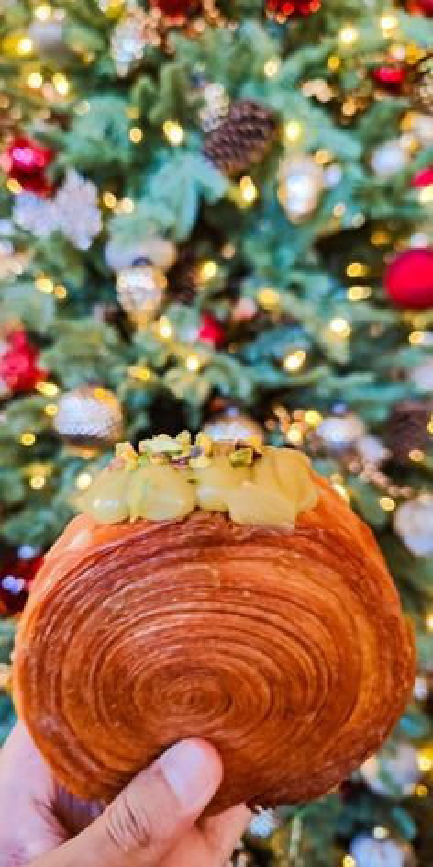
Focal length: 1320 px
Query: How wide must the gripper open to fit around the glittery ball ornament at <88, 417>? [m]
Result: 0.075 m.
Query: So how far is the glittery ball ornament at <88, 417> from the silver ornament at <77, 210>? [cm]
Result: 25.3 cm.
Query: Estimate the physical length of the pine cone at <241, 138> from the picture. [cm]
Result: 8.9 cm.
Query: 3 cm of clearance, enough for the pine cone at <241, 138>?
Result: No.
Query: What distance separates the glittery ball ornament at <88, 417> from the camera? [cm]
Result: 153.7 cm.
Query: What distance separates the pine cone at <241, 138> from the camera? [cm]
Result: 154.5 cm.
